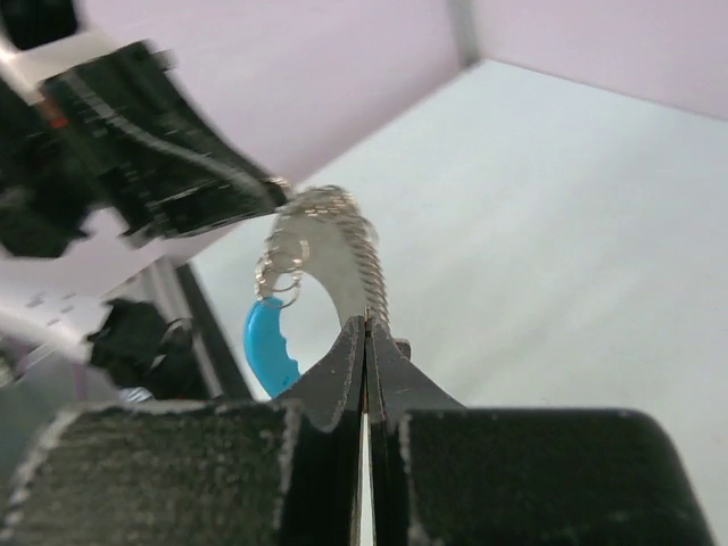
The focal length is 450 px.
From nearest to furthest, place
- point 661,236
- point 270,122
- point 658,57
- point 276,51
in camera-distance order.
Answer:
1. point 661,236
2. point 658,57
3. point 276,51
4. point 270,122

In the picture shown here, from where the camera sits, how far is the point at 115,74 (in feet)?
0.78

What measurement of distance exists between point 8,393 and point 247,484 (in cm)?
91.9

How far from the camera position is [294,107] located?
80.1cm

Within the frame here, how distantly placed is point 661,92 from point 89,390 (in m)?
0.94

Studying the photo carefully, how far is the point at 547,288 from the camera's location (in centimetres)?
50.5

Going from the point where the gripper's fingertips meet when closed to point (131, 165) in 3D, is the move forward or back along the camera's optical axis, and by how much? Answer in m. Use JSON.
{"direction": "forward", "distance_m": 0.097}

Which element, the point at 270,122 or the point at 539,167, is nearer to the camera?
the point at 539,167

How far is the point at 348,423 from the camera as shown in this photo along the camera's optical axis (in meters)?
0.07

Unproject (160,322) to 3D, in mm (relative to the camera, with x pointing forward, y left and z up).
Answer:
(534, 251, -57)

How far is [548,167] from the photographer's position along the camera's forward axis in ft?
2.06

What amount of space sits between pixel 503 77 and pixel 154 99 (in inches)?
28.95

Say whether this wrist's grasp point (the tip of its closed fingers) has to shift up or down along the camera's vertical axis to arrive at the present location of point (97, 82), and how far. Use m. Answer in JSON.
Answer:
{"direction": "up", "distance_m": 0.118}

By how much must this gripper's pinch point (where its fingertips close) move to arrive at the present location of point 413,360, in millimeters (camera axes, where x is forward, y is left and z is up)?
(356, -52, -79)

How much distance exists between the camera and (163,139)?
234 mm

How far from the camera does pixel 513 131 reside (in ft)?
2.33

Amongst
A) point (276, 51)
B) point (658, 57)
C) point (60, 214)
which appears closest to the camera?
point (60, 214)

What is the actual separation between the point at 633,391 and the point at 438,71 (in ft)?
2.43

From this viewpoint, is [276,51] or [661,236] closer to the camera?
[661,236]

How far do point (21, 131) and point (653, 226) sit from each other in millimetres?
595

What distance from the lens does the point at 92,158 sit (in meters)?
0.24

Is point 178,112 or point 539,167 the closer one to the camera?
point 178,112

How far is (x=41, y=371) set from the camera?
727 mm

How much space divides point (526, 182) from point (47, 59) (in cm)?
55.3

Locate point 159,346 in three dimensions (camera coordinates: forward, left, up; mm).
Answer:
(524, 248, -84)

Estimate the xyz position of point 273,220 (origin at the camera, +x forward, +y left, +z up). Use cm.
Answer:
(77.7, 16.7, 9.6)

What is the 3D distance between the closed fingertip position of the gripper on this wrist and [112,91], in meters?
0.20
